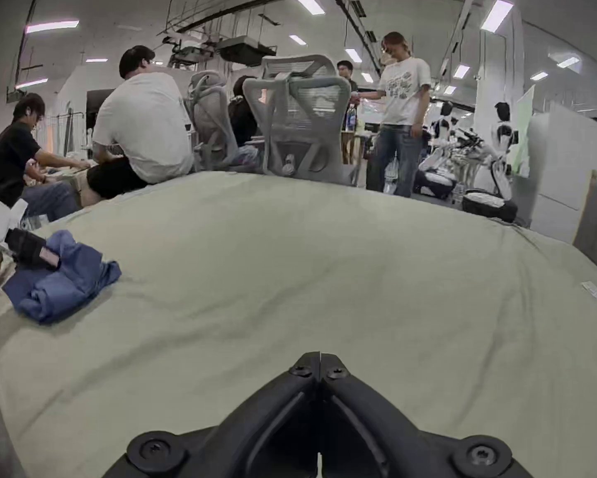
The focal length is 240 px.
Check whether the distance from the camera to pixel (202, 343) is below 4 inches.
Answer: no
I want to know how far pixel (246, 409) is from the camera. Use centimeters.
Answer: The depth is 6.2 centimeters.
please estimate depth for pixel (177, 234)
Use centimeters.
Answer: It's 46.9 centimeters away.
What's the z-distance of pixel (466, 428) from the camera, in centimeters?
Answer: Estimated at 12.4 centimeters.
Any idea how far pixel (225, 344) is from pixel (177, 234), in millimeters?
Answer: It comes to 327 millimeters.
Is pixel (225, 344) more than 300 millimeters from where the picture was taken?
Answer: no
